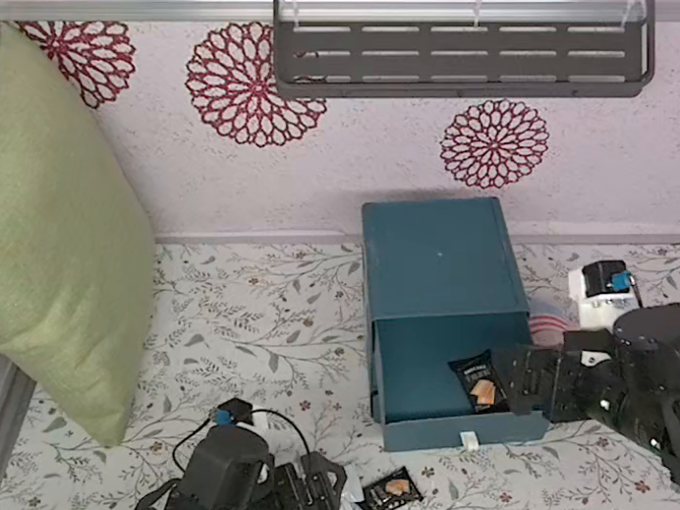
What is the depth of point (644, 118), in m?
1.115
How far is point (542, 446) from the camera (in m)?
0.994
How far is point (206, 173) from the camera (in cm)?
118.5
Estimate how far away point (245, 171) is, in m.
1.181
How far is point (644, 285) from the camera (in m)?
1.186
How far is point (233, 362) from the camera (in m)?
1.091
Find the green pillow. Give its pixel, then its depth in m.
(59, 283), 0.858 m
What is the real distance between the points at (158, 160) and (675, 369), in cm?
88.8
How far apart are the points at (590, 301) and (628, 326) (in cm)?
10.1
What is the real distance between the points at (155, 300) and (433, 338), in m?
0.496
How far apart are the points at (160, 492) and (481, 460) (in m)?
0.482
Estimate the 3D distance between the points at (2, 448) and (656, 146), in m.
1.078
